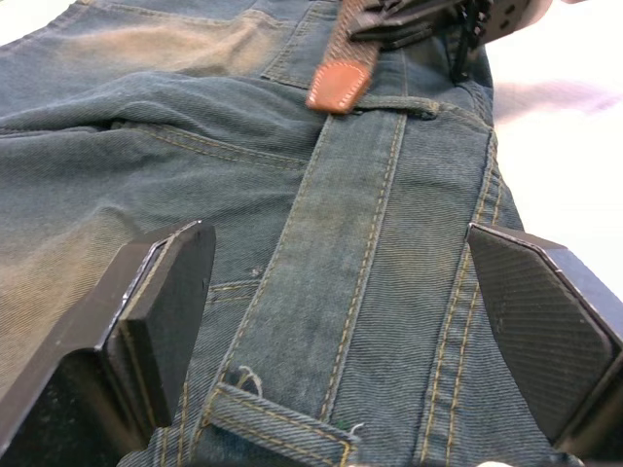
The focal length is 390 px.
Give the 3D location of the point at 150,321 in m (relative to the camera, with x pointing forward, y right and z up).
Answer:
(0.061, -0.026, -0.014)

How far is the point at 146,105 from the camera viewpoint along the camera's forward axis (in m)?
0.204

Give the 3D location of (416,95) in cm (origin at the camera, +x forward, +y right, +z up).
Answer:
(22.5, 6.2, 8.0)

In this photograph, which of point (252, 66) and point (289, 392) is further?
point (252, 66)

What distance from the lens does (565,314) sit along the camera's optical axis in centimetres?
6.7

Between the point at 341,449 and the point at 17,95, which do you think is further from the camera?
the point at 17,95

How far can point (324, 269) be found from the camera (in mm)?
158

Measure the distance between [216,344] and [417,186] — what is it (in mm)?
112

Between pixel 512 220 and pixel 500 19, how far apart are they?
11.9 centimetres

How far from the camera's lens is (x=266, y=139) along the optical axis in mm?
212

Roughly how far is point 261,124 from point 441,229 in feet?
0.375

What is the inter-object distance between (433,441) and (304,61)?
24.7 centimetres

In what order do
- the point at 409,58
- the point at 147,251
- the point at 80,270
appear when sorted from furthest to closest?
the point at 409,58, the point at 80,270, the point at 147,251

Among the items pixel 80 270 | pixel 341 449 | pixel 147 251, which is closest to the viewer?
pixel 147 251

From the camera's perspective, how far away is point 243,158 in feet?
0.678

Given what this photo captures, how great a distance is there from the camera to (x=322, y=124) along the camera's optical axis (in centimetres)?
22.0

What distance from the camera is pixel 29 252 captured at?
182 mm

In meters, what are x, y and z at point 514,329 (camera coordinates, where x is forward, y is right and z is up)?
(0.081, 0.043, -0.021)

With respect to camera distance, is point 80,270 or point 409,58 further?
point 409,58

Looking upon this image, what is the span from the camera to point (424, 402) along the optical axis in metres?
0.129

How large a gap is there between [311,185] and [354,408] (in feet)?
0.341

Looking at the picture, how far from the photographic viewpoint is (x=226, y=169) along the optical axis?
0.202 m

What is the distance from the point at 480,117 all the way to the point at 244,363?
0.182 metres
